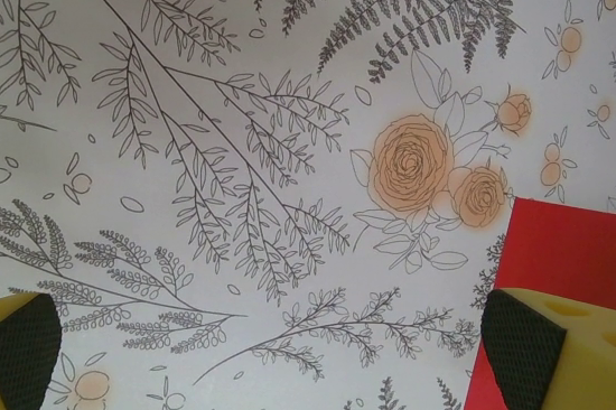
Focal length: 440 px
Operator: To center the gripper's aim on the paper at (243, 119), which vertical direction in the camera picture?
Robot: up
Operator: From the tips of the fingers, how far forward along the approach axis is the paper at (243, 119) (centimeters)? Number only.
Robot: 6.8
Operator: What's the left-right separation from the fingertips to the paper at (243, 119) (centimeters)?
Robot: 0.8 to the left
